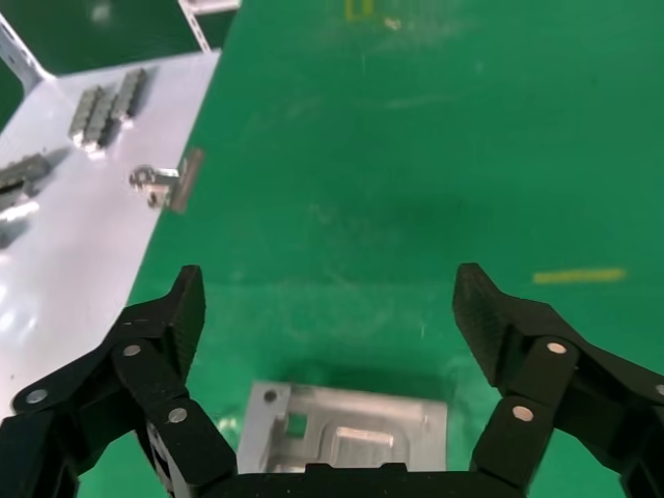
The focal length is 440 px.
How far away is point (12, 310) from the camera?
1.703 ft

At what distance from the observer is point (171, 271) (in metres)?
0.351

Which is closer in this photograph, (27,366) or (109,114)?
(27,366)

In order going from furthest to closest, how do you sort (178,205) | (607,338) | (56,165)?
(56,165) > (178,205) > (607,338)

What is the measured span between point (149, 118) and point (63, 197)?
17.0 cm

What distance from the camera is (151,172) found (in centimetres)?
41.2

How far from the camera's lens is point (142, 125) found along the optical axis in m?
0.645

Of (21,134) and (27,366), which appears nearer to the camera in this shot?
(27,366)

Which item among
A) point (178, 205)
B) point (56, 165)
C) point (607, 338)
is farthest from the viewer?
point (56, 165)

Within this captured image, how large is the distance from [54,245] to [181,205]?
0.931 ft

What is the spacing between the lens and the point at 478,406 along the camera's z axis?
0.848 feet

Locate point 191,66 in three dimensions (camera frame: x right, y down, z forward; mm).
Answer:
(-230, -296, 706)

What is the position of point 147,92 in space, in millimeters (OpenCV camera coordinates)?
(-295, -250, 687)

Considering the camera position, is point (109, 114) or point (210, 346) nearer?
point (210, 346)

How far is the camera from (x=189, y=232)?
371 millimetres

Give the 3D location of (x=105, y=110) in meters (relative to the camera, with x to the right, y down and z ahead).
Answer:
(-0.354, -0.216, 0.664)

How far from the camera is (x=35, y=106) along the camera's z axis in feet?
2.423

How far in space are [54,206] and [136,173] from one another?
0.889ft

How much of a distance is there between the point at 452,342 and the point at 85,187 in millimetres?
546

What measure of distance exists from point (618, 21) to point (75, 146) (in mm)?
686

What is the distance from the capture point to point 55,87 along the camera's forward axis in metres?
0.758

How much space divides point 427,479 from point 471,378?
0.205m

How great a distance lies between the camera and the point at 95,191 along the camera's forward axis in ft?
1.930
